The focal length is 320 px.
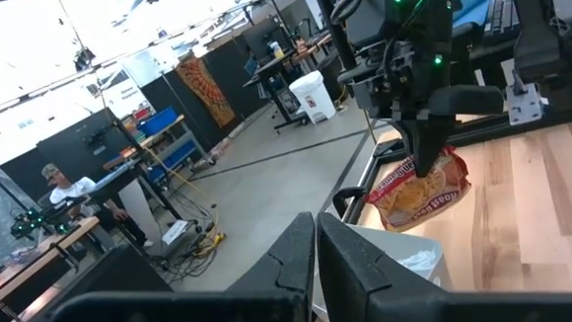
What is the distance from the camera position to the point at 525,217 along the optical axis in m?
0.451

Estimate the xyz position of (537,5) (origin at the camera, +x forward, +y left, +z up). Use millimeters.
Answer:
(511, -401, 247)

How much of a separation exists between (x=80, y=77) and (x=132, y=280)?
11.955ft

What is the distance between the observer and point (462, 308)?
3.5cm

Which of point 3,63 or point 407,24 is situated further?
point 3,63

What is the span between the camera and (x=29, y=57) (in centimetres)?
426.1

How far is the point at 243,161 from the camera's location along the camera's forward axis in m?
5.213

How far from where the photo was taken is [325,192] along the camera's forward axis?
2899mm

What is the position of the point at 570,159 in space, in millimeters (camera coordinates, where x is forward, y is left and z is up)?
(501, -450, 2)

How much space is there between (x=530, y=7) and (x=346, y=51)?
75.8 cm

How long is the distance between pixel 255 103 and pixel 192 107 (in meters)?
1.303

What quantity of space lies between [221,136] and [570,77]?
5.838 m

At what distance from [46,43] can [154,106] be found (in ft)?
5.381

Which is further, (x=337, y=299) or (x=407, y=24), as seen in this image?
(x=407, y=24)

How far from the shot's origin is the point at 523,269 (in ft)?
1.276

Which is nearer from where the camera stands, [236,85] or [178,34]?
[178,34]

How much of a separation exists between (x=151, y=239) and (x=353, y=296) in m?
3.884

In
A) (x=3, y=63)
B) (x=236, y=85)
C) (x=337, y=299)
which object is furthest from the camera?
(x=236, y=85)

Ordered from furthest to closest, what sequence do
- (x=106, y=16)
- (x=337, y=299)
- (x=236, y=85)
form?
(x=236, y=85), (x=106, y=16), (x=337, y=299)

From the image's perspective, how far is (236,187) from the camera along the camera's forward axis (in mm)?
4283

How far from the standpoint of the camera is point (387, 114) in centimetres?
43.0

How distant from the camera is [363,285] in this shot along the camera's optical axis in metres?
0.060

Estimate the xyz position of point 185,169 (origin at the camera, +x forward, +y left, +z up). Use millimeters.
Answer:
(5740, 1799, -154)
